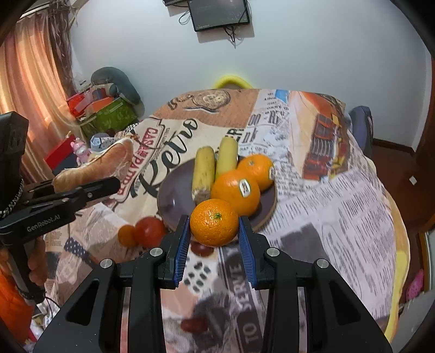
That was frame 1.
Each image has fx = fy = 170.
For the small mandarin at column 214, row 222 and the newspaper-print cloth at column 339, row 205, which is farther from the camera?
the newspaper-print cloth
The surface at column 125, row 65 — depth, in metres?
1.165 m
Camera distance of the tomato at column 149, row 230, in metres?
0.213 m
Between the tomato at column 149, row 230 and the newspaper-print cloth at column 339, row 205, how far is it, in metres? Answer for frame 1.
0.293 m
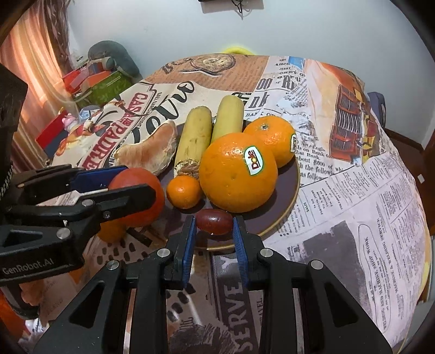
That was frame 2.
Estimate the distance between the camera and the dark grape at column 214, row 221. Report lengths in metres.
0.118 m
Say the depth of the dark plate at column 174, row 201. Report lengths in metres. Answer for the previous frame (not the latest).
0.277 m
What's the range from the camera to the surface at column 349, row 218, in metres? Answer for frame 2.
0.128 m
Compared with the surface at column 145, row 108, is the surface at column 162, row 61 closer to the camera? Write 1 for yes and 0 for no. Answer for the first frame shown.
1
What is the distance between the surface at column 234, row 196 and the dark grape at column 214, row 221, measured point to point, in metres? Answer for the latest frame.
0.024 m
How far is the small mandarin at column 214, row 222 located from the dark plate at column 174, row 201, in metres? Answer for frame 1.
0.188 m
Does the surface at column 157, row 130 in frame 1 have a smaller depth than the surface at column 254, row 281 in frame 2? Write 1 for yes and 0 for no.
0
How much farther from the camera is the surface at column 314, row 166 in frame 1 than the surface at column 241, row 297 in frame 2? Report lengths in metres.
0.172 m
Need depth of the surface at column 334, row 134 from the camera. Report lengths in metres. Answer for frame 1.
0.331 m
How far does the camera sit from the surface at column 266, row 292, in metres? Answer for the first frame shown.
0.162 m
